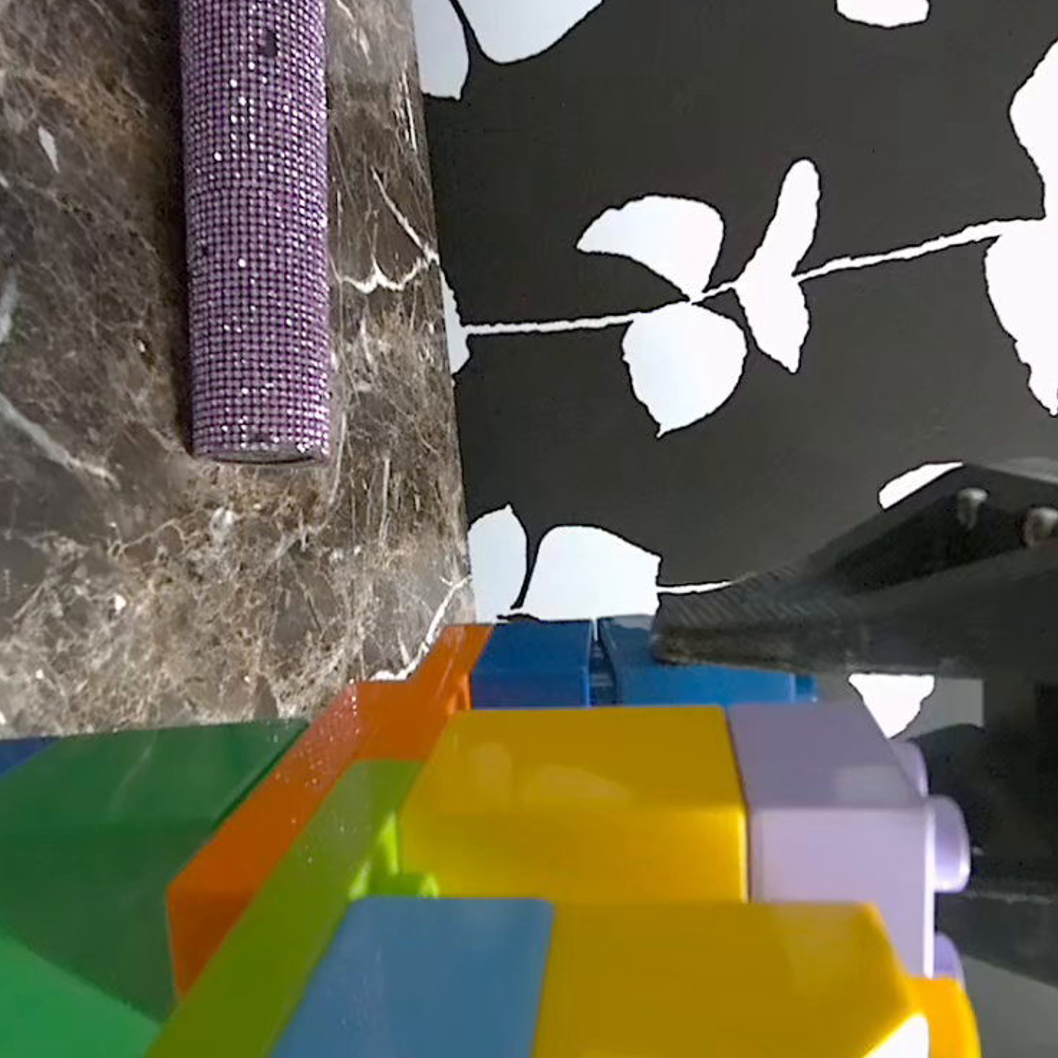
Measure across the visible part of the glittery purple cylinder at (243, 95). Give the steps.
True span ≈ 3.7 cm
Endpoints: (182, 97), (324, 93)
Span in pixels = √((324 - 182)² + (97 - 93)²) = 142 px
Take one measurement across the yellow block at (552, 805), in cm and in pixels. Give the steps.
True span ≈ 3.7 cm
Endpoints: (403, 808), (743, 803)
Span in pixels = √((743 - 403)² + (808 - 803)²) = 340 px
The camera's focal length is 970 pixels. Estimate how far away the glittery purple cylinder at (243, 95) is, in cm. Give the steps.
Depth = focal length · true span / span in pixels = 970 · 3.7 / 142 = 25.3 cm
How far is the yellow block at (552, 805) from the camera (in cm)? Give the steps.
Depth = focal length · true span / span in pixels = 970 · 3.7 / 340 = 10.6 cm
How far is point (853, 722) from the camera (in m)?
0.120
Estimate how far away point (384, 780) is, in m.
0.115
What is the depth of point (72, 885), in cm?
11.8
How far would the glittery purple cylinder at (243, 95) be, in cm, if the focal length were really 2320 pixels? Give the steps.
Depth = focal length · true span / span in pixels = 2320 · 3.7 / 142 = 60.5 cm
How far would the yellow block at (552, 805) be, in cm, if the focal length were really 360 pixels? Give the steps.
Depth = focal length · true span / span in pixels = 360 · 3.7 / 340 = 3.9 cm
